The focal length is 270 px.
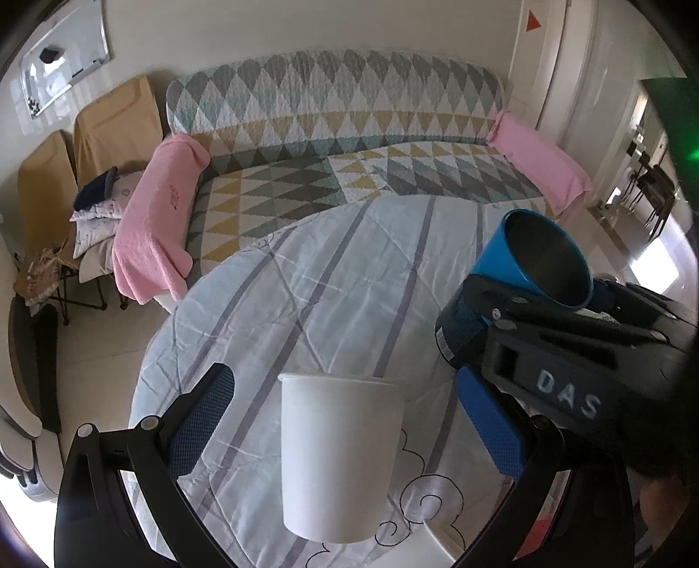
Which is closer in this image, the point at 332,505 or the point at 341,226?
the point at 332,505

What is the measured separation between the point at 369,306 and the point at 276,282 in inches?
3.16

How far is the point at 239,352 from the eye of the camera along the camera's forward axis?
0.610 ft

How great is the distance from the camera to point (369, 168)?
0.929 metres

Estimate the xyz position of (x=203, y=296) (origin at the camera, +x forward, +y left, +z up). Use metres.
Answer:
(0.215, 0.123, -0.008)

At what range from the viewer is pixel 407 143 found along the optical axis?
3.472 ft

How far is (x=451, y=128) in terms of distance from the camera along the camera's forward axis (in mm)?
1054

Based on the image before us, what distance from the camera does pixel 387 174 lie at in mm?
902

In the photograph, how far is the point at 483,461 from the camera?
5.59 inches

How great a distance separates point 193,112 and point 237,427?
1072 mm

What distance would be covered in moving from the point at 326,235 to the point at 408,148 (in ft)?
3.285

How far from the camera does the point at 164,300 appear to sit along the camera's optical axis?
651mm

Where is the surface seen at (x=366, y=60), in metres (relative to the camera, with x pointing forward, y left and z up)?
(0.803, -0.093, 0.924)

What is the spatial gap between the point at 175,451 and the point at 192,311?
170mm

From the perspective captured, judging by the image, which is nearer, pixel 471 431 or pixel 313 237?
pixel 471 431

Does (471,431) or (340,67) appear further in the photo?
(340,67)

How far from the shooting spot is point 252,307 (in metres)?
0.208

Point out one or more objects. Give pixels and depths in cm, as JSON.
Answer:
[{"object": "round table", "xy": [332, 297], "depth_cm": 21.5}, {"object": "white paper cup", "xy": [339, 455], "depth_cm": 10.4}]
